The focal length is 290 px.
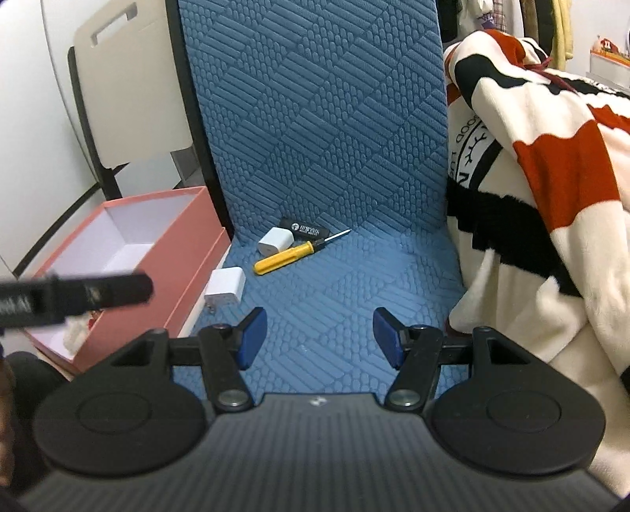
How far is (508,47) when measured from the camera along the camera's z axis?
1.088ft

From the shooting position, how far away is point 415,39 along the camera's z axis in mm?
297

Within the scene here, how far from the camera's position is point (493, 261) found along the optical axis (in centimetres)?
24.2

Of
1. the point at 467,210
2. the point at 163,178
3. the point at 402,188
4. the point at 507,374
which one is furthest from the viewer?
the point at 163,178

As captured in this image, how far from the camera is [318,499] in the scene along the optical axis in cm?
3.2

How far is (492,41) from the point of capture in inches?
13.14

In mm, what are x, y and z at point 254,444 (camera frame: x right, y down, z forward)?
(-12, 35, 43)

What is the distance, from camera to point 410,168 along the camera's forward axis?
1.260 ft

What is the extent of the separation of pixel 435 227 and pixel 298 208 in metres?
0.21

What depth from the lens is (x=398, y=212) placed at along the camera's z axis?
1.377 feet

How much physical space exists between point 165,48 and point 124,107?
0.14 meters

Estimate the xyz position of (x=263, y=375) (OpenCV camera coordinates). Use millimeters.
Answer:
(-65, 146, 310)

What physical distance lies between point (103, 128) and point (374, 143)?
522 mm

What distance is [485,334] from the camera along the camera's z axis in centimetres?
8.2

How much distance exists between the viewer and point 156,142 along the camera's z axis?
1.410 ft

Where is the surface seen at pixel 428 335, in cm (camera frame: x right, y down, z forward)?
(3.6, 2.9, 8.9)

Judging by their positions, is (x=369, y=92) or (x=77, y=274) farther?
(x=77, y=274)

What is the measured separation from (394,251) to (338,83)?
248mm

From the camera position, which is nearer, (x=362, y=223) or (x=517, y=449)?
(x=517, y=449)

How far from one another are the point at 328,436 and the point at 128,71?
0.58 m

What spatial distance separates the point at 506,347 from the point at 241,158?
421 mm

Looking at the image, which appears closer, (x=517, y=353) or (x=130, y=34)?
(x=517, y=353)

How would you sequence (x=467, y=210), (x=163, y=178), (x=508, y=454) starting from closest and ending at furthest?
1. (x=508, y=454)
2. (x=467, y=210)
3. (x=163, y=178)
